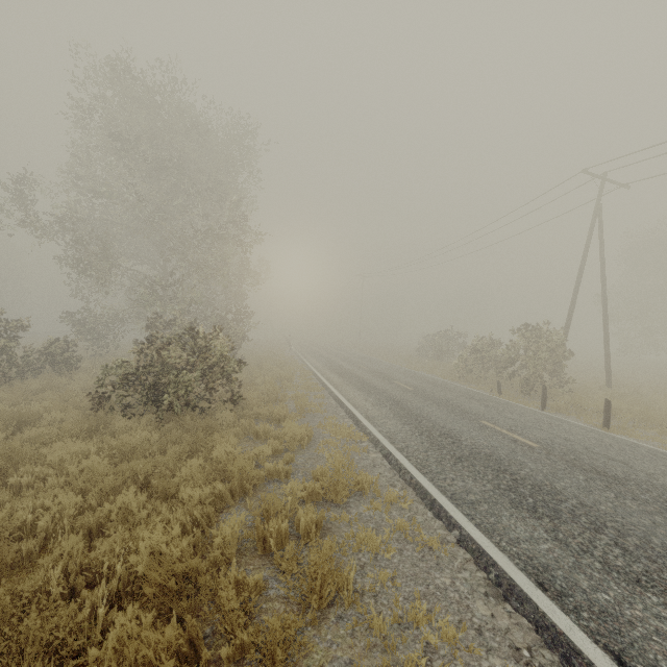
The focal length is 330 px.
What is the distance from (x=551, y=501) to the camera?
5645 mm

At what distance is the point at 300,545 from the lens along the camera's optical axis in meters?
4.64

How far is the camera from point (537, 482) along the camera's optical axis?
6.35 meters

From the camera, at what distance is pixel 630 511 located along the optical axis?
5387mm

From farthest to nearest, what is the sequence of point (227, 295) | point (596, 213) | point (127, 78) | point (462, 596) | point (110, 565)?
point (227, 295)
point (127, 78)
point (596, 213)
point (110, 565)
point (462, 596)

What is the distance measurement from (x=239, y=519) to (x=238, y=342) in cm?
1850

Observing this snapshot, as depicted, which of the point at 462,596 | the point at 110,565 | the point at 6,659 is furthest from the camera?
the point at 110,565

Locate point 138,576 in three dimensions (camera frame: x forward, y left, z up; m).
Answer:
(3.91, 2.29, -2.86)

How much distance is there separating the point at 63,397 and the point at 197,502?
9.11 meters

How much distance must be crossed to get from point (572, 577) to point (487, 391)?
46.9ft

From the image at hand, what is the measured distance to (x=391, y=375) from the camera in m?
19.9

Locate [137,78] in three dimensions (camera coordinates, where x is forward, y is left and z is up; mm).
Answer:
(17406, 10253, 13299)

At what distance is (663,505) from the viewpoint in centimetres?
558

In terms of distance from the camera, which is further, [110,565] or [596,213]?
[596,213]

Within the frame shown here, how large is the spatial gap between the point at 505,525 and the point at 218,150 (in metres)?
23.8

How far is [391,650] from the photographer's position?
3180 millimetres

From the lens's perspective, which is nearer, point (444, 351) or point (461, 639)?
point (461, 639)

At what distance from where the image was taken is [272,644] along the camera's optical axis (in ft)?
9.63

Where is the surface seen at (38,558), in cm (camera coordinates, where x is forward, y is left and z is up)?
(433, 383, -291)

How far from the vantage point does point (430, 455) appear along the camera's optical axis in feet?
25.0

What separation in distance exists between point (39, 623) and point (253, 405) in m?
8.54

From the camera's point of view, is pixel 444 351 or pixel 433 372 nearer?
pixel 433 372

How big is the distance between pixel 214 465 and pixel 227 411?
10.6 feet
